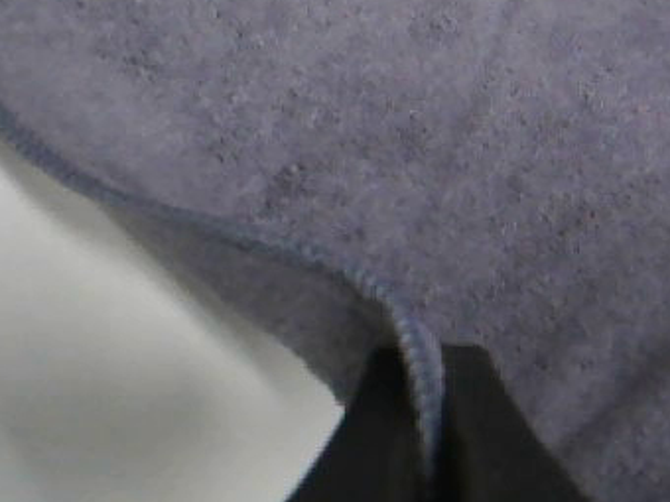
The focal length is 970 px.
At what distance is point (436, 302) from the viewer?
0.608ft

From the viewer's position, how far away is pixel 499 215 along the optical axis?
19.7 cm

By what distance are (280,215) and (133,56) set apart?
0.042 m

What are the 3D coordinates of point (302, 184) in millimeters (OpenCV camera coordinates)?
(-6, -13, 188)

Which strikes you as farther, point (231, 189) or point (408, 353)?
point (231, 189)

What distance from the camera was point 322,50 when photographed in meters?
0.202

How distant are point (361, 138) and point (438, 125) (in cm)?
1.8

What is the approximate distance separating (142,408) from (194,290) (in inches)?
0.87

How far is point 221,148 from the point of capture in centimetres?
18.7

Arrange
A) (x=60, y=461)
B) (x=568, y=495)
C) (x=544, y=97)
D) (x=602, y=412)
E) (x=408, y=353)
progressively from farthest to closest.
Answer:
(x=544, y=97) → (x=602, y=412) → (x=60, y=461) → (x=408, y=353) → (x=568, y=495)

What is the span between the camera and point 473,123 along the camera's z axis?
20.5cm

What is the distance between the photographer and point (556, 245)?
0.648ft

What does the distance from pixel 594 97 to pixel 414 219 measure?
0.188ft

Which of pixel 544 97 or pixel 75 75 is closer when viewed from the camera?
pixel 75 75

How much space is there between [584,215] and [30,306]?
0.358ft

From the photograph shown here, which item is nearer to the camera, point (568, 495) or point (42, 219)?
point (568, 495)

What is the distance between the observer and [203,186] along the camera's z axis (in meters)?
0.183

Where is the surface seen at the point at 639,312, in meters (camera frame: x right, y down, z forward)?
(0.062, 0.012, 0.194)

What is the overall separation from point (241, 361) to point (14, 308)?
0.038 metres

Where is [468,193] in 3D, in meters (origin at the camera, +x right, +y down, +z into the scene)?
(0.027, -0.012, 0.198)

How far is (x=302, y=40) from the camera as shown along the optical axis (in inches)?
7.92

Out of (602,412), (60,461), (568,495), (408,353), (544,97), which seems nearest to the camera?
(568,495)

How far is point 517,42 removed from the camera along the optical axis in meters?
0.216
